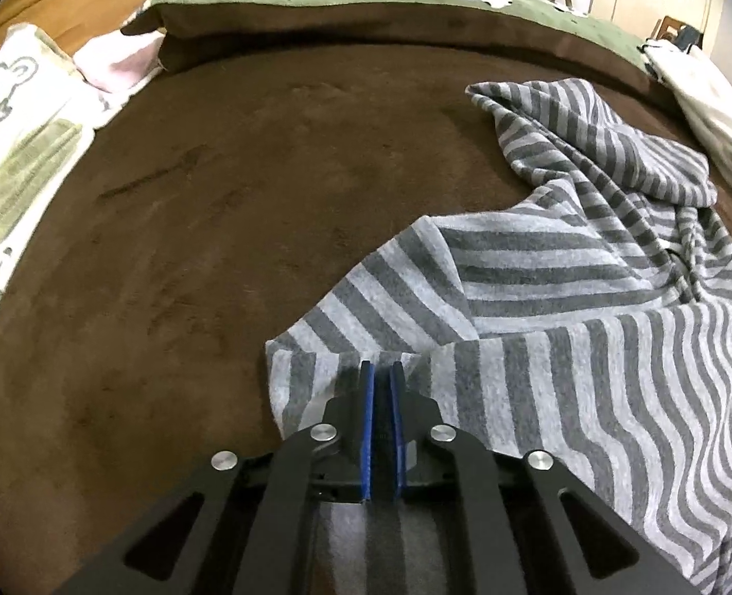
In this photo, of the spot at pixel x=121, y=412 and the spot at pixel x=274, y=174, the one closer to the camera is the spot at pixel x=121, y=412.
In this photo, of the spot at pixel x=452, y=331 and the spot at pixel x=270, y=145, the one closer to the camera is the spot at pixel x=452, y=331.
The distance between the camera and the spot at pixel x=242, y=377 comes out to 13.1 cm.
The direct distance between the spot at pixel x=452, y=331 and the spot at pixel x=274, y=174 works out to 15.8 cm.
The direct distance between the spot at pixel x=242, y=377 and the spot at pixel x=494, y=333 works out to 11.4 cm.
The vector from the spot at pixel x=270, y=145 to the spot at pixel x=505, y=241 has a length of 19.0 cm.
The spot at pixel x=494, y=333 is at a depth of 13.3 cm.
From the viewpoint of this photo, the spot at pixel x=505, y=241 is 13.3 cm away.
